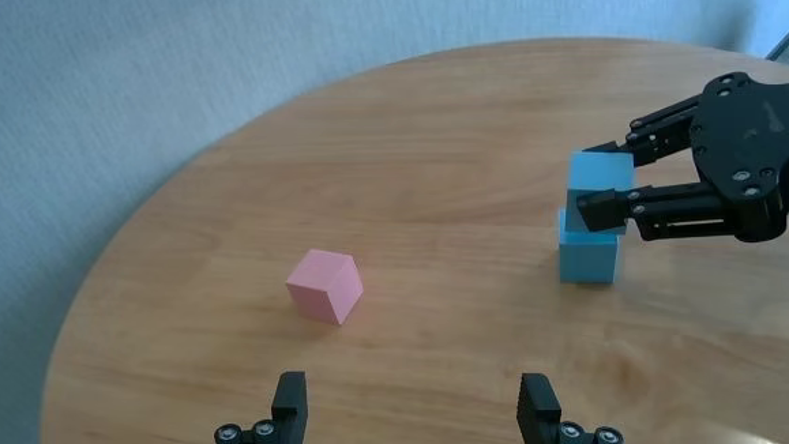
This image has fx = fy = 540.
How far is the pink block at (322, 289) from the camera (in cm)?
32.7
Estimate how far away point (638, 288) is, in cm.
29.3
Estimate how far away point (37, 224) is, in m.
0.458
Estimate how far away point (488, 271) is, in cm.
32.6
